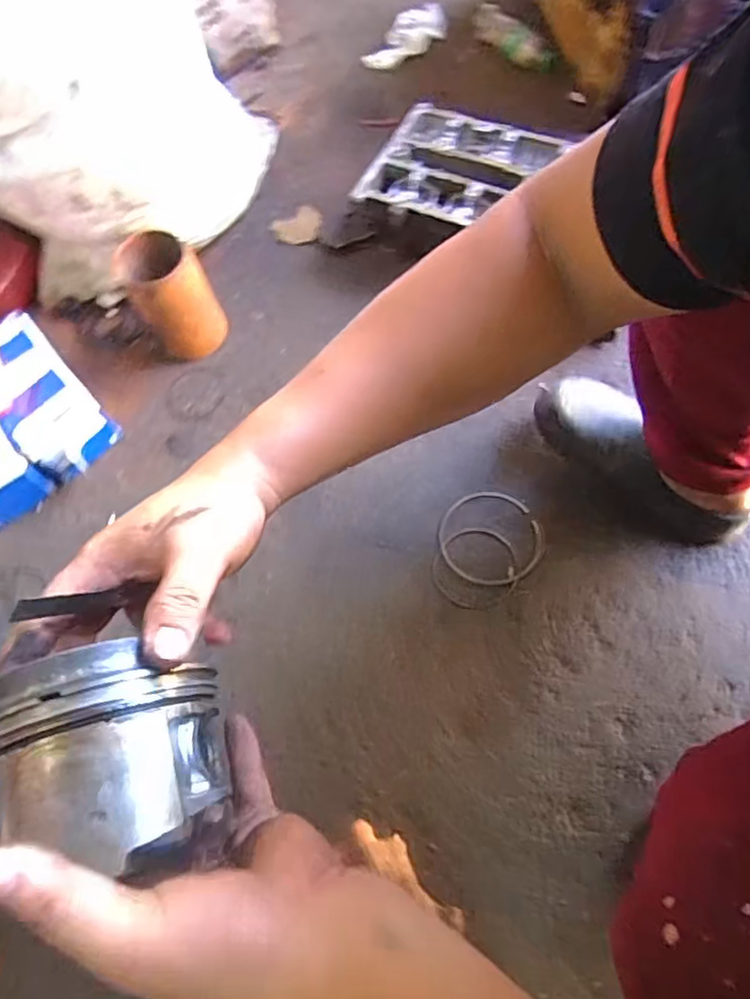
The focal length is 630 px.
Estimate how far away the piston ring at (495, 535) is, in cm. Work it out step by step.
Opposite edges: (436, 540), (543, 540)
Actual size ≈ 13.1 cm
Size in the image = 543 − 436 = 107 px
Distance from the camera = focal length × actual size / size in the image = 630 × 13.1 / 107 = 77.1 cm
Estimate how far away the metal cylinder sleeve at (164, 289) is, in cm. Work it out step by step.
Opposite edges: (137, 234), (207, 357)
Actual size ≈ 19.9 cm
Size in the image = √((207 − 137)² + (357 − 234)²) = 142 px
Distance from the camera = focal length × actual size / size in the image = 630 × 19.9 / 142 = 88.3 cm
